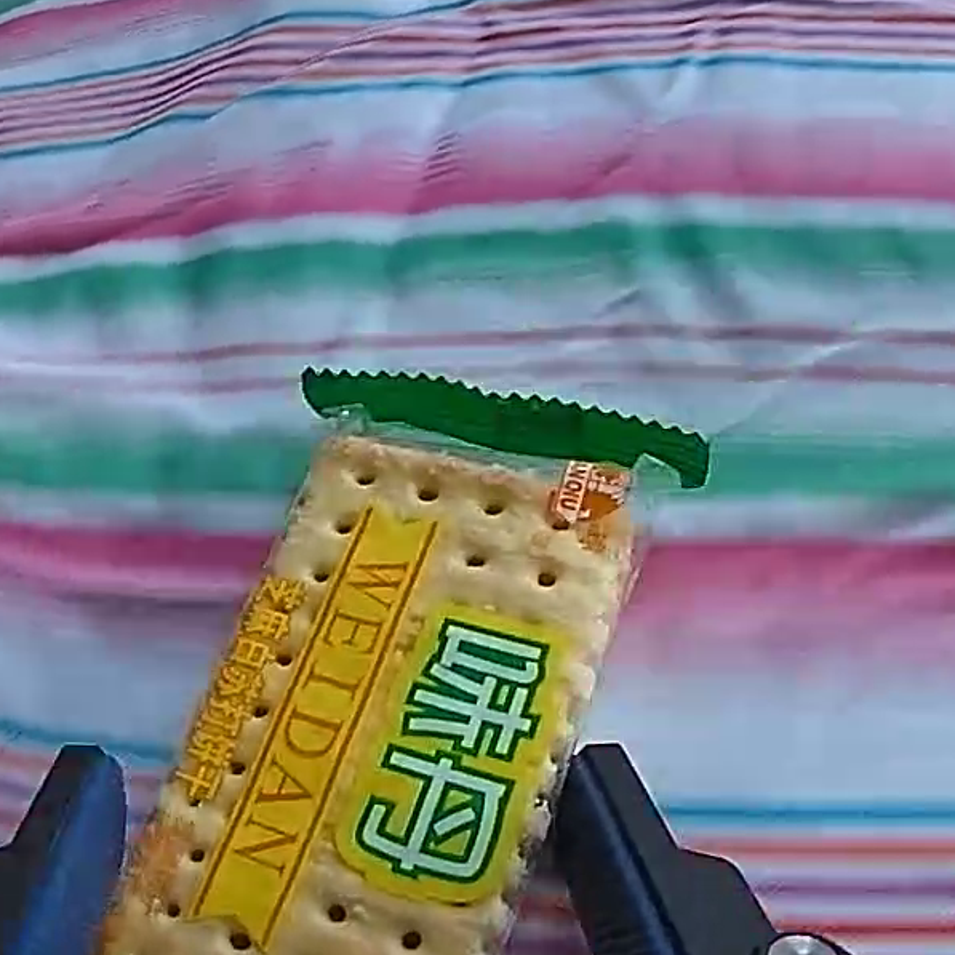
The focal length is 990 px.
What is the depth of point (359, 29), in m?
0.213
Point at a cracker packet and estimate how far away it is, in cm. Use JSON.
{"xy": [314, 904], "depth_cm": 11.1}
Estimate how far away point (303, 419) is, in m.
0.165
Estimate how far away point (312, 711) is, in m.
0.123
